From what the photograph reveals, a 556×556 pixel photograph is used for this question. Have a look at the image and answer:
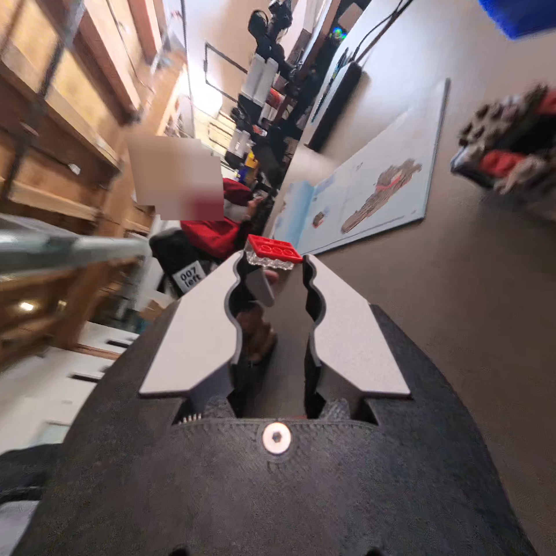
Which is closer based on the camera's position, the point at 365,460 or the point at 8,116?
the point at 365,460

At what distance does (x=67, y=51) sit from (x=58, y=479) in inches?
205.68

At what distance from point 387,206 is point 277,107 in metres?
1.471

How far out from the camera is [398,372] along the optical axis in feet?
0.227

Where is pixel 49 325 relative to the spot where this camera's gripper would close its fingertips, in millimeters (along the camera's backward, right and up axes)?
(-4533, -4580, -977)

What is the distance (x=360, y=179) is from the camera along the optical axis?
247 mm

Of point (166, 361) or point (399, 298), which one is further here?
point (399, 298)

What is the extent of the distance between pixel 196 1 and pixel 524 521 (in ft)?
20.125

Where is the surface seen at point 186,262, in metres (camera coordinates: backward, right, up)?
(-0.306, -0.120, 0.021)

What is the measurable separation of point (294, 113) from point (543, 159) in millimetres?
1569

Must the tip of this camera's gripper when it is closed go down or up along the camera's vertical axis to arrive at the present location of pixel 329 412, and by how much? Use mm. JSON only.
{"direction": "down", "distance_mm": 49}

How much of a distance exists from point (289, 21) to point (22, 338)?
5.776 meters

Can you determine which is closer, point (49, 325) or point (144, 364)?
point (144, 364)

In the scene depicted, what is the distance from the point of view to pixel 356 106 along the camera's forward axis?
0.330m

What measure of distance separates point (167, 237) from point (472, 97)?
0.304m

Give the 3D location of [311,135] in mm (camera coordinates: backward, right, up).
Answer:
(-412, 59, 251)

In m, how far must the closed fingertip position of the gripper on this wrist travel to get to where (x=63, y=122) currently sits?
4.780

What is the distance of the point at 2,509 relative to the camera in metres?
0.247

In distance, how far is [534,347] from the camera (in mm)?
89

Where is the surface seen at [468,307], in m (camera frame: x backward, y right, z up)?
(-0.113, 0.093, -0.014)

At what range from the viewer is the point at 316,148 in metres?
0.412

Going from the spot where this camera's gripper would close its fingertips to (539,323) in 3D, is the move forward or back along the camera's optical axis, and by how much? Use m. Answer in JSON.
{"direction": "back", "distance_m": 0.063}

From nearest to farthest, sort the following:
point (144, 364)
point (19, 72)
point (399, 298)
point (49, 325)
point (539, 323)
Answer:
1. point (144, 364)
2. point (539, 323)
3. point (399, 298)
4. point (19, 72)
5. point (49, 325)

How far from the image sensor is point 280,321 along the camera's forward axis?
306 mm

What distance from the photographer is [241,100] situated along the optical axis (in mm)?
1077

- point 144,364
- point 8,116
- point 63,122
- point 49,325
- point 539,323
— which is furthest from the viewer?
point 49,325

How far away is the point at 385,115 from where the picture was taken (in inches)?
9.81
